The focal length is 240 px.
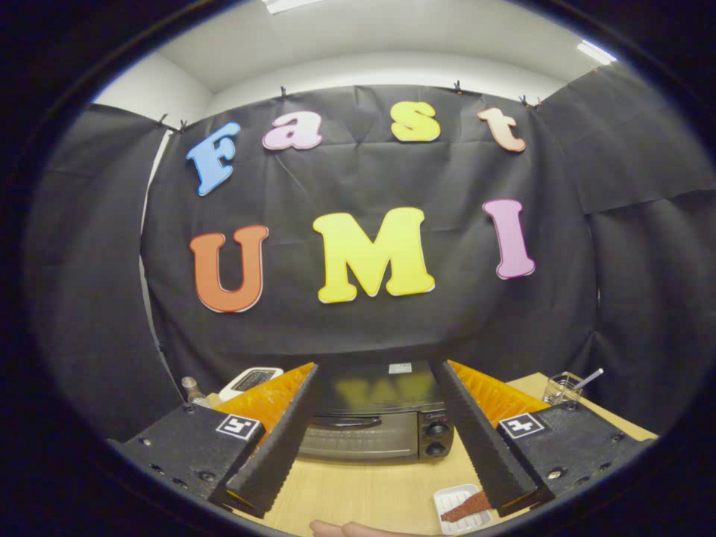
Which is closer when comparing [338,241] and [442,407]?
[442,407]

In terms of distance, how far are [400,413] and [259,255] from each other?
638 mm

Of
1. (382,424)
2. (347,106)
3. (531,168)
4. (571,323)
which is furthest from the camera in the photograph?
(347,106)

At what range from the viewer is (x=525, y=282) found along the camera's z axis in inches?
25.45

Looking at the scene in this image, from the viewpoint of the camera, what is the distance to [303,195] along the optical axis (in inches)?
29.27

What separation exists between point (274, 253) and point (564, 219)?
105.1cm

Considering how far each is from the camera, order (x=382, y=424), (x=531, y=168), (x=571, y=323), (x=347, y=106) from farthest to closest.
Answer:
1. (x=347, y=106)
2. (x=531, y=168)
3. (x=571, y=323)
4. (x=382, y=424)

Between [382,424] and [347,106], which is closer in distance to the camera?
[382,424]

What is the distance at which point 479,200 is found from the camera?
0.70 metres

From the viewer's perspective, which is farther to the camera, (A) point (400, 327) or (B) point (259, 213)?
(B) point (259, 213)

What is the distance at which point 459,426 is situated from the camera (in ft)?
0.28

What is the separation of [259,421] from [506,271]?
0.78 metres

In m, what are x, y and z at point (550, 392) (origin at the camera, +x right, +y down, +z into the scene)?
(0.528, 0.406, 0.413)

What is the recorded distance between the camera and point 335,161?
0.74 meters

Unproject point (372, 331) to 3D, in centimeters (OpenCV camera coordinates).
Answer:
(4.0, 21.1, 68.1)

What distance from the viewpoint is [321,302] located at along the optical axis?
702 mm

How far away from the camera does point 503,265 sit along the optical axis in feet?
2.15

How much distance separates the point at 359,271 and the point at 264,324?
35.6 centimetres

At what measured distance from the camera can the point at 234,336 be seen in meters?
0.69

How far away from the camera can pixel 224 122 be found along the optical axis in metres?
0.77

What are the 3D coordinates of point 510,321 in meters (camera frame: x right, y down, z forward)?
(0.488, 0.196, 0.645)

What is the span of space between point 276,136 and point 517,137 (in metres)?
0.99

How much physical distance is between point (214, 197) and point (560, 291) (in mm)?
1333
